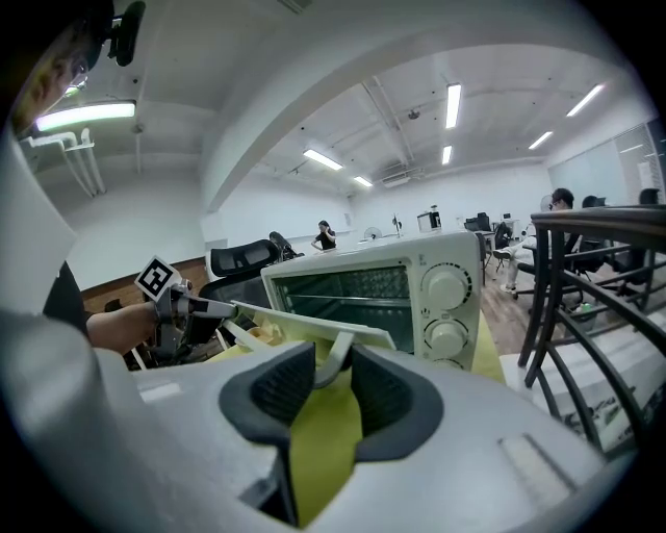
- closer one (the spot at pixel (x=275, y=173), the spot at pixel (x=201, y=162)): the spot at pixel (x=201, y=162)
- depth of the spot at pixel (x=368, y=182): 16 feet
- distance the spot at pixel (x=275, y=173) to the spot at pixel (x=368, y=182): 10 feet
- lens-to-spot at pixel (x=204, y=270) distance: 8 feet
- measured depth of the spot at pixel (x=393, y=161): 15 feet
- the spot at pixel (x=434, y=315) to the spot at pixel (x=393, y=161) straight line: 19 feet
